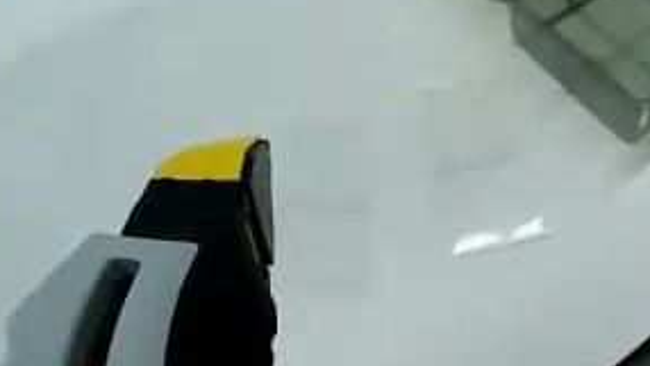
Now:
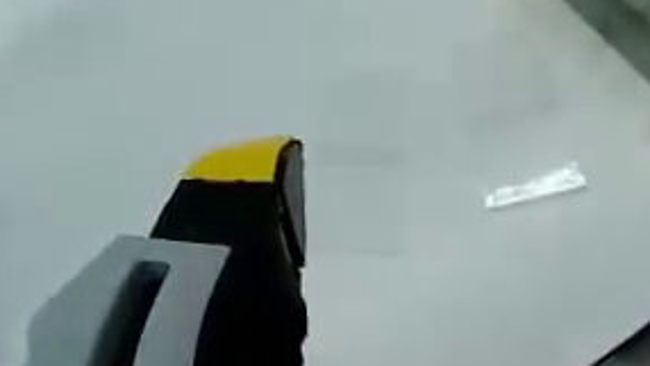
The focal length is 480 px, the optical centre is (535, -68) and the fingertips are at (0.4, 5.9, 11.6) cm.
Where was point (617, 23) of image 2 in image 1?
[577, 74]
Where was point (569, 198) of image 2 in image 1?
[532, 246]
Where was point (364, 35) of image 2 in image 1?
[330, 84]
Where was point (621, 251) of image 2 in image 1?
[585, 295]
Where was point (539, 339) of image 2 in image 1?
out of view
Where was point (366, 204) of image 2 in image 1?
[335, 247]
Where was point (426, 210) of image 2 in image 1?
[392, 255]
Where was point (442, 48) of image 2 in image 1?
[405, 99]
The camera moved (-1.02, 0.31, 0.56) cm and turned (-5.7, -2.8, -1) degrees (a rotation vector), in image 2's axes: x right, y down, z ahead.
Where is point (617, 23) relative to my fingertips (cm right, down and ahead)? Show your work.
Same point in image 1: (577, 74)
Lens distortion: small
Without the rotation = (577, 74) rotated by (5.7, 2.8, 1) degrees = (597, 25)
Parallax in x = 597 - 617 = -20 px
Pixels from centre = 597 - 535 = 62 px
Depth = (focal length * move right - pixels from centre * move ahead) / parallax = (480 * (-1.02) - 62 * 0.56) / (-20) = (-489.6 - 34.72) / (-20) = -524.32 / (-20) = 26.2 cm
Right of the camera = (x - centre x) * depth / focal length = (617 - 535) * 26.2 / 480 = 4.5 cm
Down from the camera = (y - centre y) * depth / focal length = (23 - (-68)) * 26.2 / 480 = 5.0 cm
Offset = (right, down, depth) - fingertips = (4.5, 5.0, 26.2) - (0.4, 5.9, 11.6) = (4.1, -0.9, 14.6) cm
Between the fingers? no
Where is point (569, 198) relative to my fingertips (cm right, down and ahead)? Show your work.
Same point in image 1: (532, 246)
Lens distortion: too large to triangulate
Depth ~ 20.9 cm
Right of the camera ~ 1.6 cm
Down from the camera ~ 13.1 cm
Offset = (right, down, depth) - fingertips = (1.6, 13.1, 20.9) - (0.4, 5.9, 11.6) = (1.2, 7.2, 9.3) cm
Between the fingers? no
